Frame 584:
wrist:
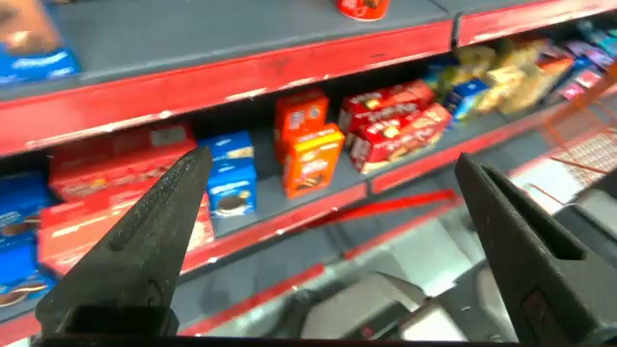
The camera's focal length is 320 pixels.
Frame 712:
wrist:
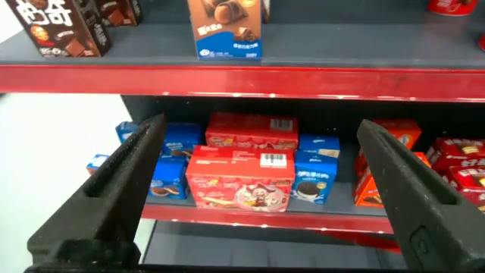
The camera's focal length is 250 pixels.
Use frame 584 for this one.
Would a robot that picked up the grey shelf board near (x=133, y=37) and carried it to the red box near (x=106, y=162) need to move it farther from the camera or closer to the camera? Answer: Farther.
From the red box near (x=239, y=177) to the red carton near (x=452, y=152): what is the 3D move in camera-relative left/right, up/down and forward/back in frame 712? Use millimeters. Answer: 525mm right; 57mm up; 32mm forward.
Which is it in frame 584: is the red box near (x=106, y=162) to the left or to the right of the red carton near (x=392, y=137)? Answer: Left.
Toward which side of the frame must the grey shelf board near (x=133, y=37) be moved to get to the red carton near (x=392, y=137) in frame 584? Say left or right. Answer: Right.
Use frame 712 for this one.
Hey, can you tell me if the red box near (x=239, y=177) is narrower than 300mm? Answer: Yes.
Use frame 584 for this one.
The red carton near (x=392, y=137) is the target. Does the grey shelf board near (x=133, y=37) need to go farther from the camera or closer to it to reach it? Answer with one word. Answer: Farther.
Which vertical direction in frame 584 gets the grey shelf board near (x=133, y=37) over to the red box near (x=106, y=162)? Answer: Down.
